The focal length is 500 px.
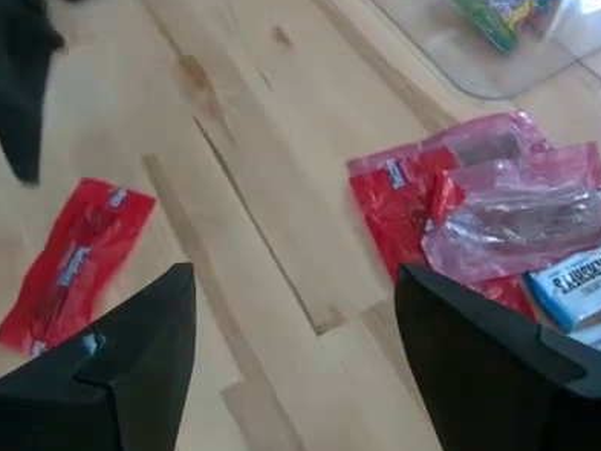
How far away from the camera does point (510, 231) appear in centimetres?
26.8

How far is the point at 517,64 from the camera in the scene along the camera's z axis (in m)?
0.325

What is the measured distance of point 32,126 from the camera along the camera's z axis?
22.0cm

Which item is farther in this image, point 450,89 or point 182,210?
point 450,89

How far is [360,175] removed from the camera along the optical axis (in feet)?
0.972

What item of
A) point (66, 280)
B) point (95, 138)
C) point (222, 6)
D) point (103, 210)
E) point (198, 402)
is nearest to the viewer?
point (198, 402)

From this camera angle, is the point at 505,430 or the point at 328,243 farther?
the point at 328,243

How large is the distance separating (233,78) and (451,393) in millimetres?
292

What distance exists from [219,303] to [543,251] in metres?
0.171

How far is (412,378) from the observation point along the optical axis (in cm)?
25.0

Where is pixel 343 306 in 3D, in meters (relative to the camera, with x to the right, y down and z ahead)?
(0.022, 0.042, 0.267)

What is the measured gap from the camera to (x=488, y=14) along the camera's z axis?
328 millimetres

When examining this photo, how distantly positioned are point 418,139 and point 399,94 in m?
0.037

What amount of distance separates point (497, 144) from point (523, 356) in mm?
250

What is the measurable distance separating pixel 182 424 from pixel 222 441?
0.022 meters

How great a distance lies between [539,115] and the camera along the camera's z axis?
30.8 centimetres

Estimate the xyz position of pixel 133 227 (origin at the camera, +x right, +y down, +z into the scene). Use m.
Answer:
(-0.101, 0.001, 0.294)

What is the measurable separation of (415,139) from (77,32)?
0.887ft

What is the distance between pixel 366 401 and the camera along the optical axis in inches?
9.73

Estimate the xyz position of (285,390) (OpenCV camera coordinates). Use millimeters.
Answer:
(-8, 82, 252)

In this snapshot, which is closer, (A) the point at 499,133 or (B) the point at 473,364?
(B) the point at 473,364

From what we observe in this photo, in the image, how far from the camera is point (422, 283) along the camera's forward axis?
9.6cm

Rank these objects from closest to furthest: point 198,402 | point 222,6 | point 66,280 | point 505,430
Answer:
point 505,430
point 198,402
point 66,280
point 222,6
